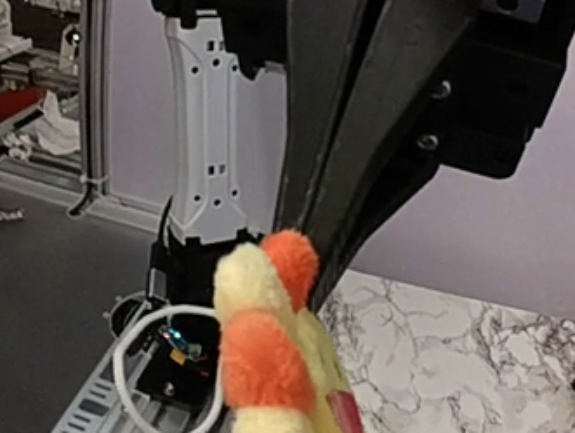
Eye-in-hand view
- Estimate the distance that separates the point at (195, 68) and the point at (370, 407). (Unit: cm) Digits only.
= 35.0
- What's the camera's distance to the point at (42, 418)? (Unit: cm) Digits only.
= 50.5
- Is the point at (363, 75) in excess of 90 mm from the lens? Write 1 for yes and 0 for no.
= 1
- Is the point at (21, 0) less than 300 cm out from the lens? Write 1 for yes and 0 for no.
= 1
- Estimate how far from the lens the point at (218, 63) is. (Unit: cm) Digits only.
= 46.9
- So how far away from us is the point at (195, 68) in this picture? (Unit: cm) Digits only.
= 46.8
